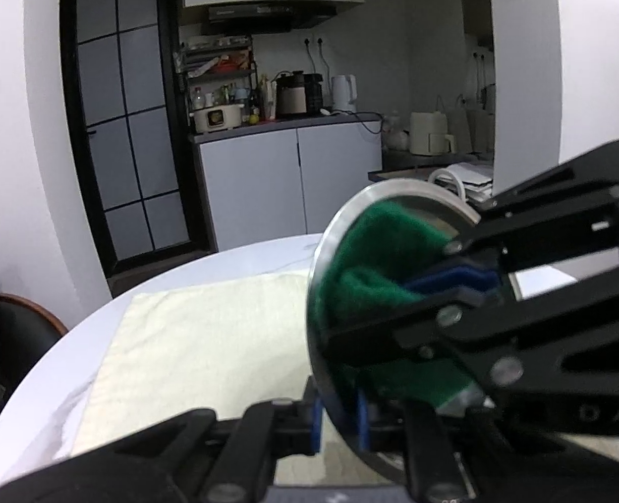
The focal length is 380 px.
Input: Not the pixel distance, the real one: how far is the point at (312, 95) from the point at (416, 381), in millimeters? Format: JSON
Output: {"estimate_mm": 2098}
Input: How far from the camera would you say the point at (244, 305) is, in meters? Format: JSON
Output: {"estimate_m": 0.333}
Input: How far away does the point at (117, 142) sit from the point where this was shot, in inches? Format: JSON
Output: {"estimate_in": 75.0}
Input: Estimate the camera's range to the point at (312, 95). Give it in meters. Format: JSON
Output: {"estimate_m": 2.001}
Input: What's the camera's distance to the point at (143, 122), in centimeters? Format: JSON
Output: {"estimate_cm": 193.2}
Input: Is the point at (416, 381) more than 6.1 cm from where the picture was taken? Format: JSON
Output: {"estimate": true}
